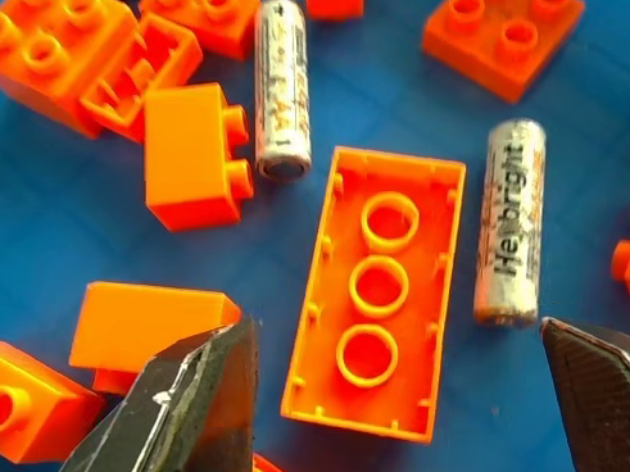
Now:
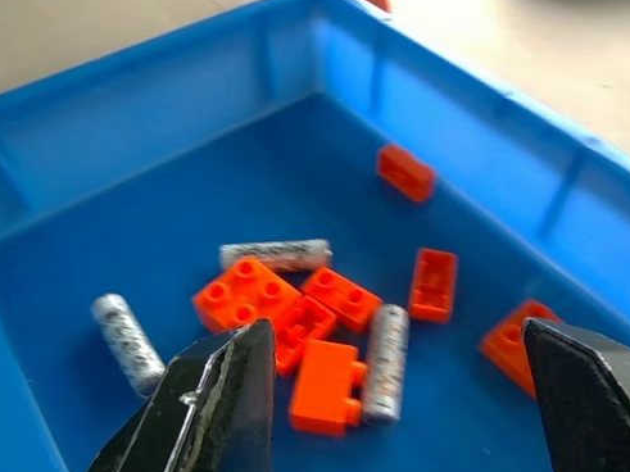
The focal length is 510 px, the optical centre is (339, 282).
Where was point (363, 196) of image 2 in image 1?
out of view
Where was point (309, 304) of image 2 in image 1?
[152, 26]
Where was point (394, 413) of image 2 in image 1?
[302, 152]
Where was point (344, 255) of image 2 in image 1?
out of view
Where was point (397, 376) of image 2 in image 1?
[298, 100]
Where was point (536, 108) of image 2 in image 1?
out of view
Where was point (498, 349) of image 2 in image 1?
[446, 32]
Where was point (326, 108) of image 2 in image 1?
out of view
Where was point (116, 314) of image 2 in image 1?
out of view
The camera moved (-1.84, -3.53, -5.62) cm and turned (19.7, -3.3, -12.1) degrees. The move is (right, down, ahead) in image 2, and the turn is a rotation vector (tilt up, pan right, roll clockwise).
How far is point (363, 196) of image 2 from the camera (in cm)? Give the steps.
In image 1: out of view, so can't triangulate
Depth ≈ 25.5 cm
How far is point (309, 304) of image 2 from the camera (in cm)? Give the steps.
In image 1: (152, 26)
Lens distortion: small
Corrected for the turn = (152, 26) rotated by (-19.7, 3.3, 12.1) degrees = (236, 196)
Disparity in y = 196 - 304 = -108 px
Pixels from centre = 196 - 282 = -86 px
Depth = (focal length × move down - pixels from centre × move ahead) / disparity = (510 × (-3.53) - (-86) × (-5.62)) / (-108) = (-1800.3 - 483.32) / (-108) = -2283.62 / (-108) = 21.1 cm
